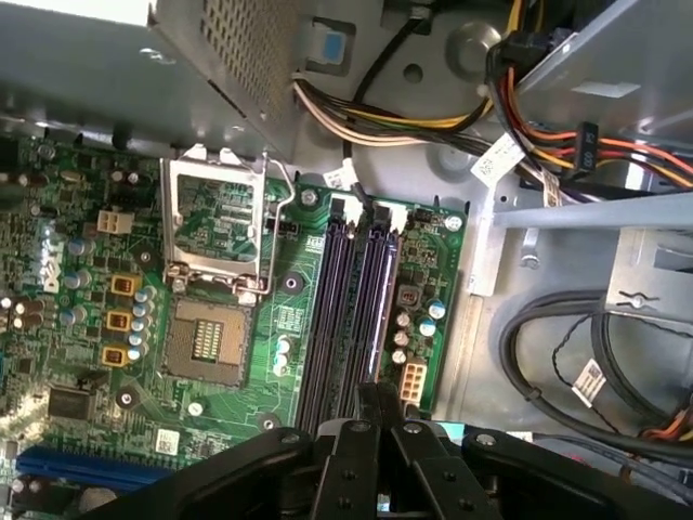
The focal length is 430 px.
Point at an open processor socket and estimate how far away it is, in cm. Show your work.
Location: (207, 341)
Edges: (167, 336), (249, 348)
Size in pixels = sqrt((249 - 167)^2 + (348 - 336)^2) = 83 px
Real size ≈ 4.2 cm
Depth = focal length * real size / size in pixels = 430 * 4.2 / 83 = 21.8 cm
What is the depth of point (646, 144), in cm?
19.5
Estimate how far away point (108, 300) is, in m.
0.217
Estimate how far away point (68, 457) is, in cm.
22.0
